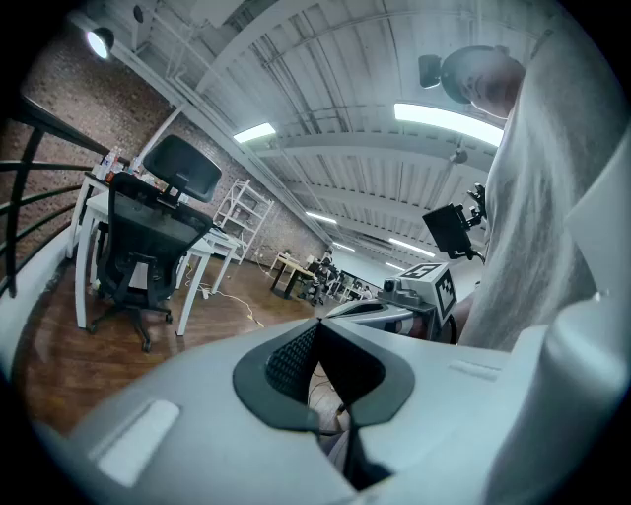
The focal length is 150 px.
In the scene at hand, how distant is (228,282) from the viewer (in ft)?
7.628

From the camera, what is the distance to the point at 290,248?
5800 mm

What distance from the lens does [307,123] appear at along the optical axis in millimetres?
2047

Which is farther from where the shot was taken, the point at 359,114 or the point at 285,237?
the point at 285,237

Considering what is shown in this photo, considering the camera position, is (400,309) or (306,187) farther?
(306,187)

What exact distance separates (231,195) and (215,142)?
1332mm

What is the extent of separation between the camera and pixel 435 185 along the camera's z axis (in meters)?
1.973

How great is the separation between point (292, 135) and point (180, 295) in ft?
10.351

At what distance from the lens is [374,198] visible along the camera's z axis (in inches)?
126.14

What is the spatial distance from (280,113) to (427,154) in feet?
7.822

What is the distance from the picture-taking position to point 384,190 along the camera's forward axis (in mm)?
2842

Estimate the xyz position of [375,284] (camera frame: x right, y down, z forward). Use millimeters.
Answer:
(1874, 1100, 4531)

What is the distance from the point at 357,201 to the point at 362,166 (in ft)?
3.219

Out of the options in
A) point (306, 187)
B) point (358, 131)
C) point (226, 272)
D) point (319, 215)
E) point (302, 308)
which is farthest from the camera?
point (319, 215)

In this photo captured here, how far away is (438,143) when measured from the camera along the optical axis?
1.245 meters

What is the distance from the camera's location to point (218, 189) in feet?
10.176

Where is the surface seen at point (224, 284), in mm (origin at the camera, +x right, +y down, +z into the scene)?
(-1503, 557, 2165)
